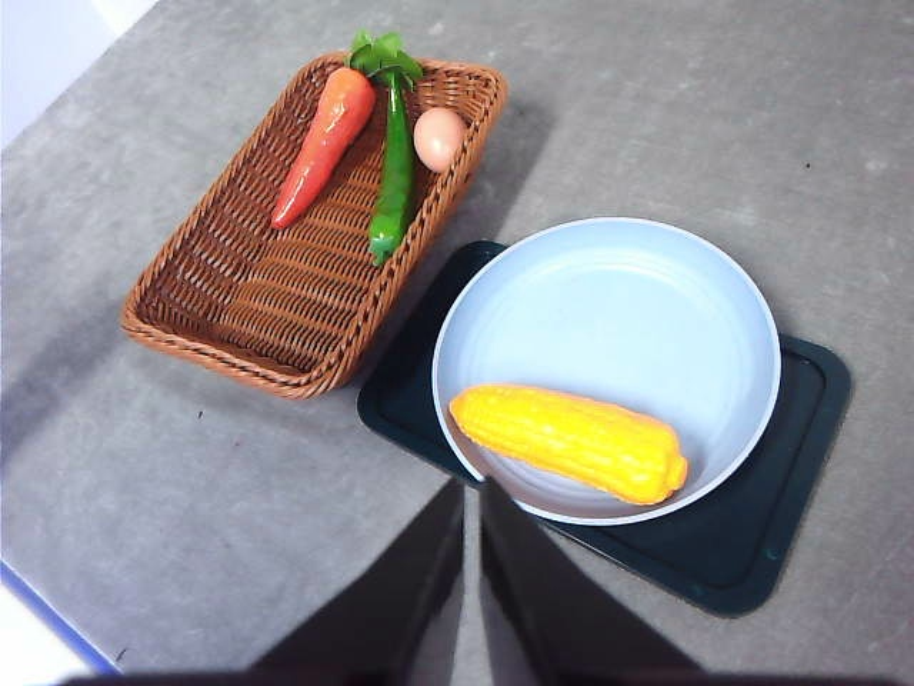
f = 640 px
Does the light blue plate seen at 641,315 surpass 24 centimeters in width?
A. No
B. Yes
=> A
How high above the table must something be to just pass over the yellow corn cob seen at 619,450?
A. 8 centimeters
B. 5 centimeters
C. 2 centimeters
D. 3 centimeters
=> B
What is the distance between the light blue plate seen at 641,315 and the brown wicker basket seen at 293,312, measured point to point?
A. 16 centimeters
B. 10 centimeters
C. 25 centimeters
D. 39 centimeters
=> C
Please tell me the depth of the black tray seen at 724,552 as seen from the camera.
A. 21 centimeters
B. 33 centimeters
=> B
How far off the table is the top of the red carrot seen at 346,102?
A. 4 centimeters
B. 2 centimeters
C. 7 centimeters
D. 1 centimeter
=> C
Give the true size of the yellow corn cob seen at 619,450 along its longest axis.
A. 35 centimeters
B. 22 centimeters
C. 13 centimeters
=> C
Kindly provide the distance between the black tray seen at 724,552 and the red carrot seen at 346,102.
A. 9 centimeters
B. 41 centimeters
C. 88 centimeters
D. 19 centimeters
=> B
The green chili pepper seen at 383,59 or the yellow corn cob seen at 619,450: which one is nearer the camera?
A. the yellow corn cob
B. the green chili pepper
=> A
